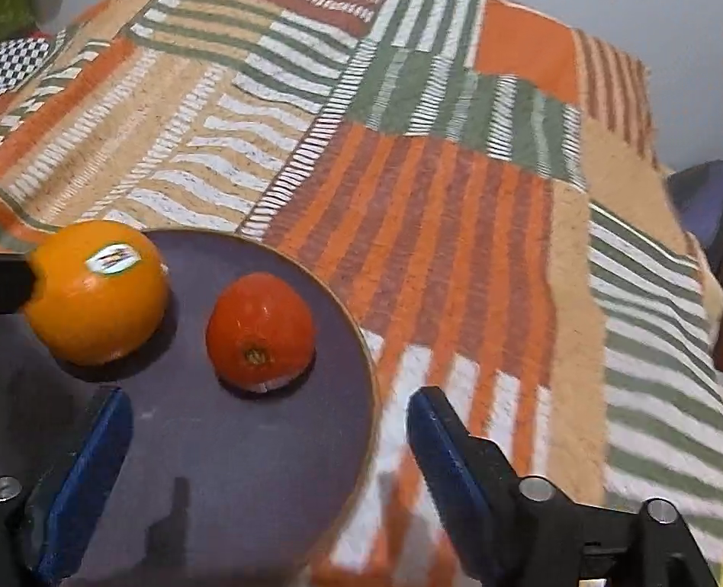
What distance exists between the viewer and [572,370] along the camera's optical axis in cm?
22.9

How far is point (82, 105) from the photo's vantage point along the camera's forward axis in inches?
11.45

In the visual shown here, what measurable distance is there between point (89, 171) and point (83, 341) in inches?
6.89

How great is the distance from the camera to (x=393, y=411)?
7.85 inches

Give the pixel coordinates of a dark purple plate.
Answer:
(205, 460)

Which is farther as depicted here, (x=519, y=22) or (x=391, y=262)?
(x=519, y=22)

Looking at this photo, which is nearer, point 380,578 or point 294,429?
point 380,578

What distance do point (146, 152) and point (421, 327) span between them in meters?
0.23

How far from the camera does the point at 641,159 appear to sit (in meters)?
0.40

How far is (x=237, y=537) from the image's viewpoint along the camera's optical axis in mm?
151

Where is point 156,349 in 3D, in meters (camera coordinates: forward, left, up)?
(0.201, 0.093, -0.027)

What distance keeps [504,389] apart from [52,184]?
30.2cm

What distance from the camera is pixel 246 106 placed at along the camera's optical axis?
33.9 cm

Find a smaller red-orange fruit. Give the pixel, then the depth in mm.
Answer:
[260, 334], 176 mm

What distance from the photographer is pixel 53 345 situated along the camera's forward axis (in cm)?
16.7

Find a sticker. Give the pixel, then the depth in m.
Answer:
[113,260], 0.171 m

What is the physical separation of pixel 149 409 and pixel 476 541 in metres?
0.16

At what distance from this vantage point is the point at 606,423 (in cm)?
21.0

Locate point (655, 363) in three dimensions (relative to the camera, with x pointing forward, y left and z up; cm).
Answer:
(24.4, -18.1, -4.2)

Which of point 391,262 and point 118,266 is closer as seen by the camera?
point 118,266
